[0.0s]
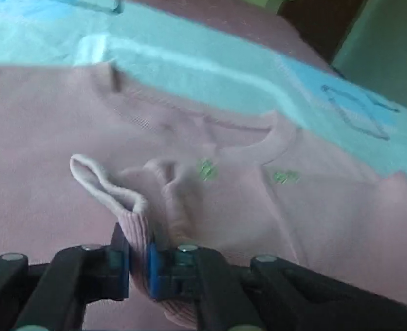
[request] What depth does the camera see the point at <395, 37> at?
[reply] ~286 centimetres
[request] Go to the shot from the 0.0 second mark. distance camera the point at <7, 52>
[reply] ~26 centimetres
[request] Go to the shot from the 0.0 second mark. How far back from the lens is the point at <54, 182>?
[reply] ~19 centimetres
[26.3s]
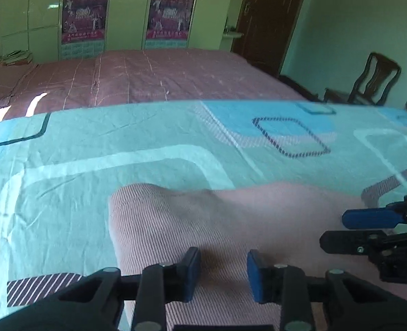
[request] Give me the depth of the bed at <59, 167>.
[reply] ~26 centimetres
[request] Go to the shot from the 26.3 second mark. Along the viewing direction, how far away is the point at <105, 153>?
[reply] ~28 centimetres
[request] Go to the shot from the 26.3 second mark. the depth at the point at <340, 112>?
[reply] ~54 centimetres
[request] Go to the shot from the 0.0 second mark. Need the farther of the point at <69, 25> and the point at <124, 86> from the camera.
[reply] the point at <69, 25>
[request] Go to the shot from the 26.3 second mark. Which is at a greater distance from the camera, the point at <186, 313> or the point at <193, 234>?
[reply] the point at <193, 234>
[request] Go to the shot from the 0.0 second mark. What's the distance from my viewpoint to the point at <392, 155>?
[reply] ~48 centimetres
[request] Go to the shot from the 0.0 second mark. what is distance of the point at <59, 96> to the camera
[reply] ~25 centimetres
